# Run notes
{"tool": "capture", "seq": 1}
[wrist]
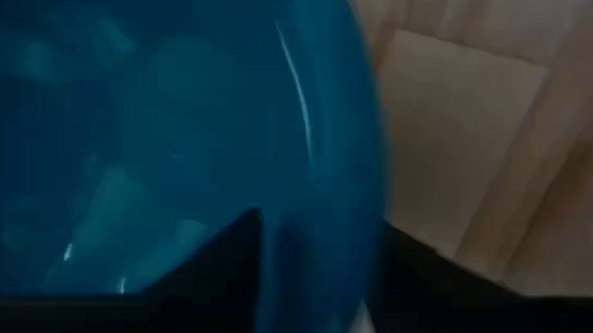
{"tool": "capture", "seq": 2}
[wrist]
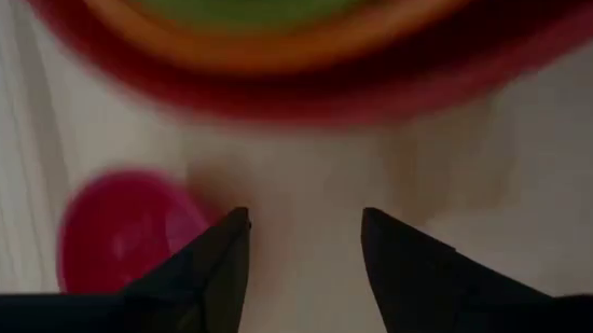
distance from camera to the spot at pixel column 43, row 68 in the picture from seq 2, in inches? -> 10.7
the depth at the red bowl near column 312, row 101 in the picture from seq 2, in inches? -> 3.7
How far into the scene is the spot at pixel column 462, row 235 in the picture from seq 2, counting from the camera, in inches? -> 7.1
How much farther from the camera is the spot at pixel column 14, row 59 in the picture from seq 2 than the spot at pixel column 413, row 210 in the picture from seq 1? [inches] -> 6.4
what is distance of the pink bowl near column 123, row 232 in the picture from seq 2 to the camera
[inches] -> 8.8
